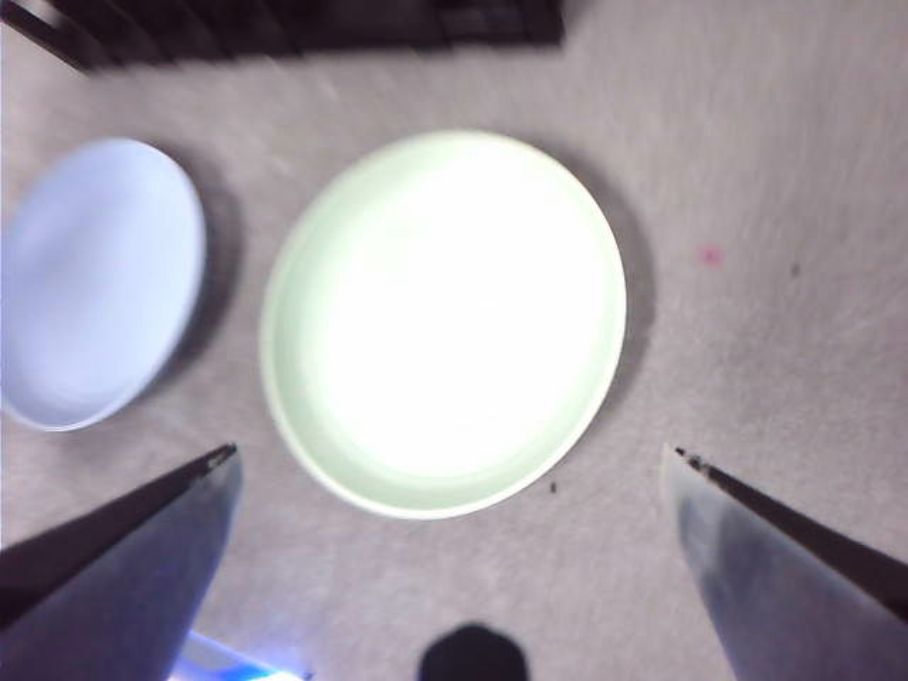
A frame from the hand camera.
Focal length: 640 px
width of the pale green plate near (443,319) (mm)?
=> about 205 millimetres
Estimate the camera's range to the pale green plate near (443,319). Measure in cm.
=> about 35.0 centimetres
